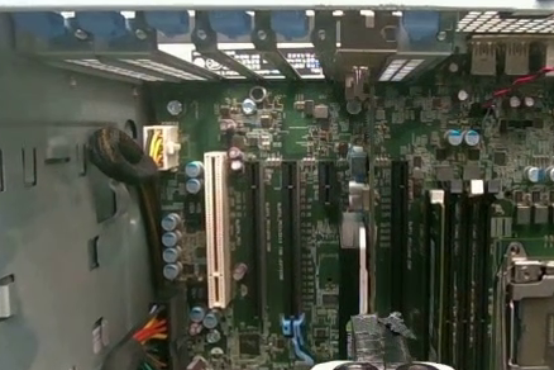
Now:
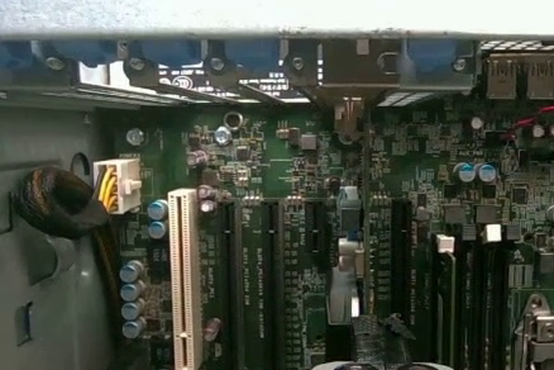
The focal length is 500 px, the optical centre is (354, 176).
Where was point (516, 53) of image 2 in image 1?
[494, 35]
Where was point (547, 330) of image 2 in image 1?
[523, 272]
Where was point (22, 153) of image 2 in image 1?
[92, 114]
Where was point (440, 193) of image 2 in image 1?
[433, 155]
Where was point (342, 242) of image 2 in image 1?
[351, 184]
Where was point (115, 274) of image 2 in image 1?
[157, 223]
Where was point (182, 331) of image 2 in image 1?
[215, 271]
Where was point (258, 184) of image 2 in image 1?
[279, 148]
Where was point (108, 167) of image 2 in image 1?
[155, 131]
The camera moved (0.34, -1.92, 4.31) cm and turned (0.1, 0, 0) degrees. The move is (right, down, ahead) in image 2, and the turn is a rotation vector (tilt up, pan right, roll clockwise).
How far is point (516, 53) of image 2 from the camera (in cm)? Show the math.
Same point in image 1: (494, 35)
Lens distortion: small
Corrected for the turn = (494, 35) rotated by (-0.1, 0, 0) degrees = (494, 36)
Disparity in x = 494 - 516 = -22 px
Pixels from centre = 494 - 354 = 140 px
Depth = (focal length * move right - pixels from centre * move ahead) / disparity = (500 * 0.34 - 140 * 4.31) / (-22) = (170 - 603.4) / (-22) = -433.4 / (-22) = 19.7 cm
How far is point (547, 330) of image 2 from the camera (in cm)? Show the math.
Same point in image 1: (523, 272)
Lens distortion: small
Corrected for the turn = (523, 272) rotated by (-0.1, 0, 0) degrees = (523, 273)
Disparity in y = 273 - 330 = -57 px
Pixels from centre = 273 - 176 = 97 px
Depth = (focal length * move down - pixels from centre * move ahead) / disparity = (500 * (-1.92) - 97 * 4.31) / (-57) = (-960 - 418.07) / (-57) = -1378.07 / (-57) = 24.2 cm
